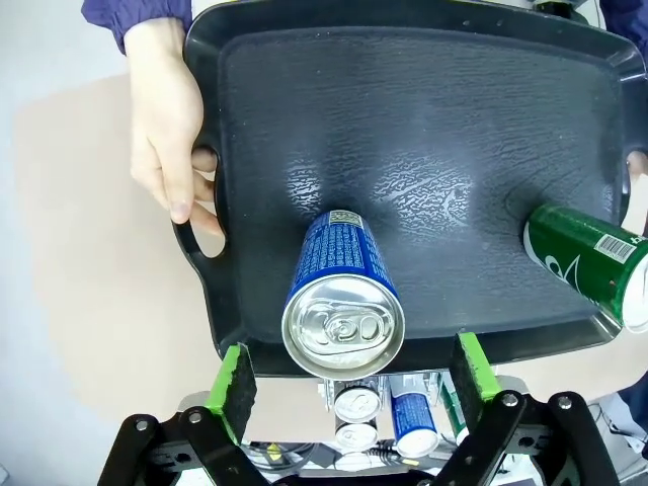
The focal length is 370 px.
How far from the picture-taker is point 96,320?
20.07 inches

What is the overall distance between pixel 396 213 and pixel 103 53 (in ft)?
1.443

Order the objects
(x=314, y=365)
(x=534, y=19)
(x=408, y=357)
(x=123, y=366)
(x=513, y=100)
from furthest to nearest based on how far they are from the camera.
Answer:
(x=123, y=366), (x=408, y=357), (x=513, y=100), (x=534, y=19), (x=314, y=365)

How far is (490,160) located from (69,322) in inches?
25.56

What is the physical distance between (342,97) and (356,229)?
0.103 metres

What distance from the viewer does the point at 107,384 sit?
1.807 feet

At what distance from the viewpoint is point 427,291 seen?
293mm

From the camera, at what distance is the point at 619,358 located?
0.524m

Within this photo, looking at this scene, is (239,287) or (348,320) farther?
(239,287)

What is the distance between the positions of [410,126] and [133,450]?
0.256 meters

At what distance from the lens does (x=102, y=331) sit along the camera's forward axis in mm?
516

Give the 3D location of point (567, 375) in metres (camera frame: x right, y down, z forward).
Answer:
(0.439, 0.228, 0.530)

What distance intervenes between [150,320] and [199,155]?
1.160 ft

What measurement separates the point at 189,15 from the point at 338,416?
43.5 centimetres

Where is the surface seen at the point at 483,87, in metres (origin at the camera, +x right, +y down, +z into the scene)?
(0.122, -0.122, 0.243)

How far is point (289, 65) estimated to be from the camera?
24.6cm

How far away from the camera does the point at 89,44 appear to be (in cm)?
37.9

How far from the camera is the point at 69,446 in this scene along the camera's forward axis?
629mm

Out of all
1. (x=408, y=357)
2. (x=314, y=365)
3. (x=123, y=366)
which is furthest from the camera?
(x=123, y=366)

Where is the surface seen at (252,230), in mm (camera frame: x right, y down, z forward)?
(-56, -14, 285)

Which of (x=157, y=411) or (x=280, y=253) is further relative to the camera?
(x=157, y=411)

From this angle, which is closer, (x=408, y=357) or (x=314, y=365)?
(x=314, y=365)

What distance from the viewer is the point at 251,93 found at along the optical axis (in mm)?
254
